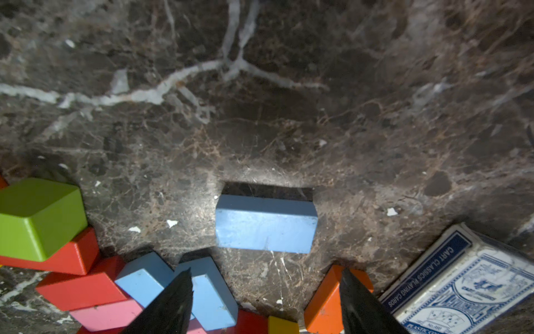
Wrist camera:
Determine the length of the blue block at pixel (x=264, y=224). roughly 6.0 centimetres
